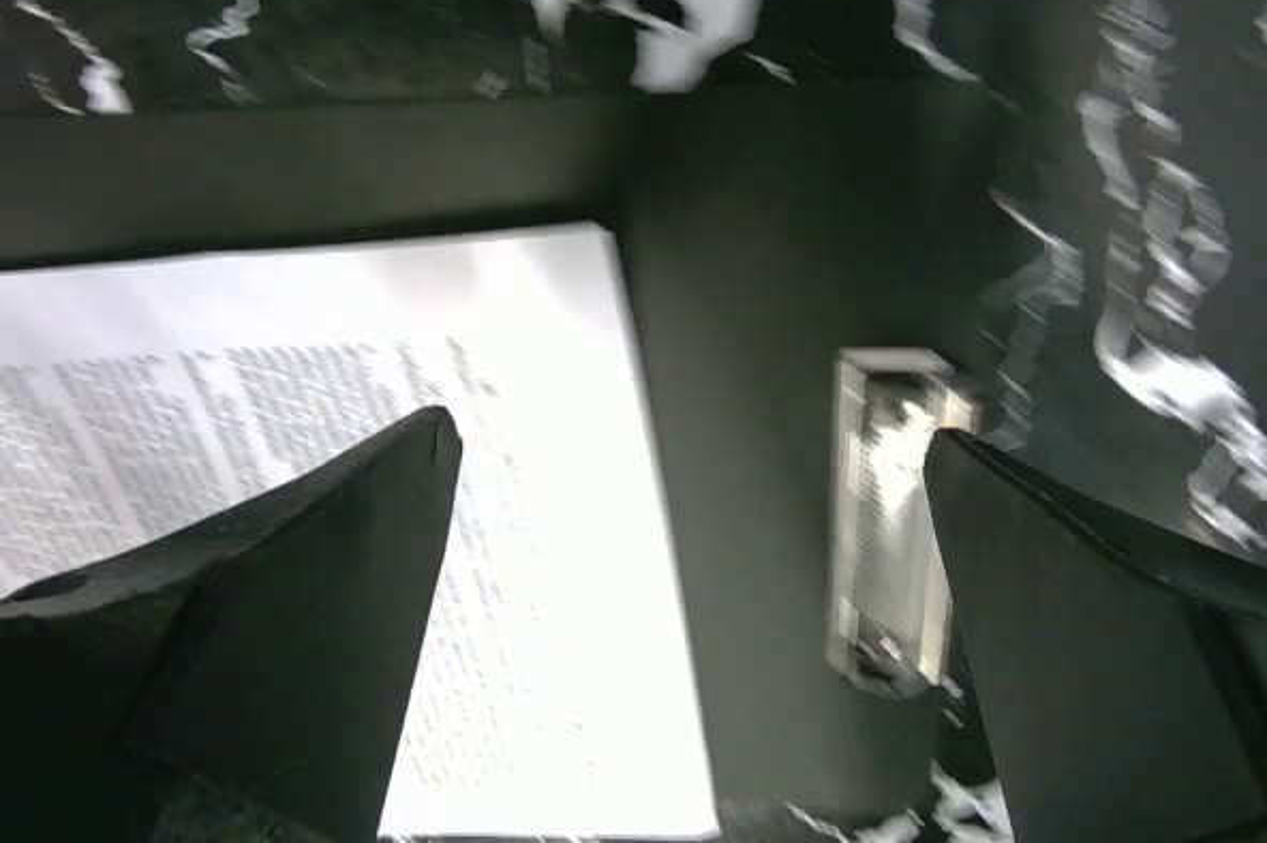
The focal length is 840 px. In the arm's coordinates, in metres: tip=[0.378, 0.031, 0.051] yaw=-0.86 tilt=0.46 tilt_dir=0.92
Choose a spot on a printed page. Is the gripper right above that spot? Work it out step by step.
Printed page: at (174, 388)
Going straight down, the gripper lands at: (706, 340)
Offset right in the image ~ -0.133 m
Offset up in the image ~ -0.016 m
Image right, in the arm's axes = (cos(yaw), sin(yaw)) = (cos(-0.86), sin(-0.86)) = (0.652, -0.758)
Image up, in the arm's axes = (-sin(yaw), cos(yaw)) = (0.758, 0.652)
Move = offset right * image right + offset up * image up = -0.133 * (0.652, -0.758) + (-0.016) * (0.758, 0.652) = (-0.099, 0.090) m
Target = tip + move = (0.378, 0.031) + (-0.099, 0.090) = (0.279, 0.121) m
Distance to move = sqrt((-0.099)**2 + 0.090**2) = 0.134 m
Lined up (within 0.02 m)? 0.134 >= 0.02, so no
